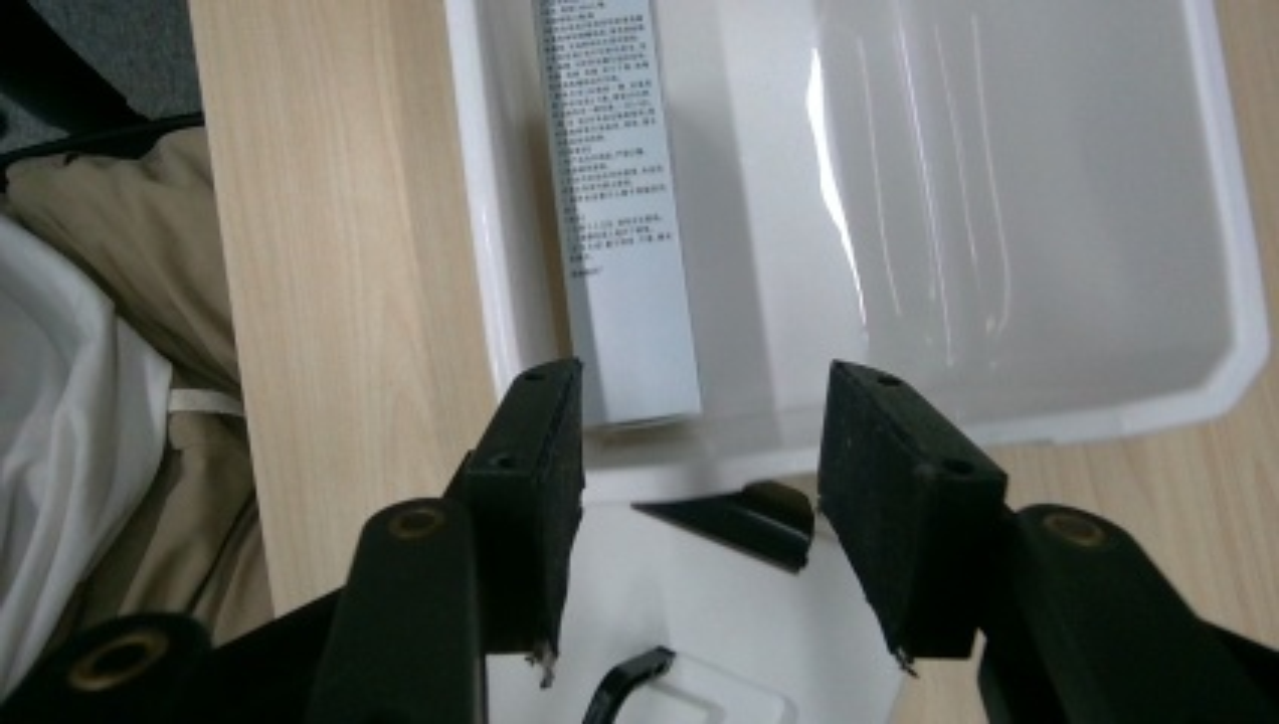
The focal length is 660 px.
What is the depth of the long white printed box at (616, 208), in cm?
18.9
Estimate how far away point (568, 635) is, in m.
0.277
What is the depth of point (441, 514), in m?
0.069
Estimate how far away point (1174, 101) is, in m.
0.167
